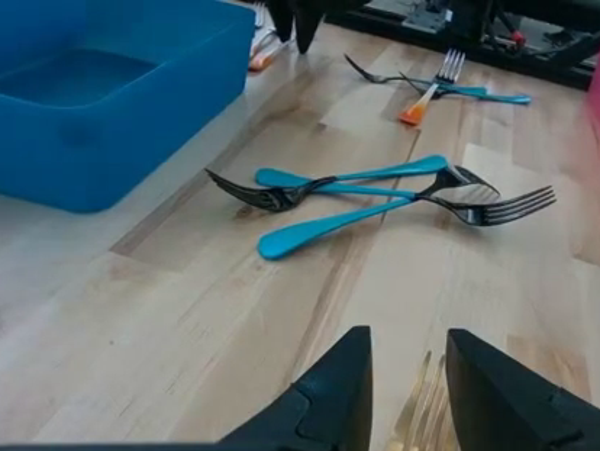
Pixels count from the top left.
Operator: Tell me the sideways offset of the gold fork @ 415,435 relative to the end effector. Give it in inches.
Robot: 0.4 right
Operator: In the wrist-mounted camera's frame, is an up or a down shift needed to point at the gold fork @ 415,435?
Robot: down
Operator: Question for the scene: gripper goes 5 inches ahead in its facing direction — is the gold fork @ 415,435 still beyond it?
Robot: Nope.
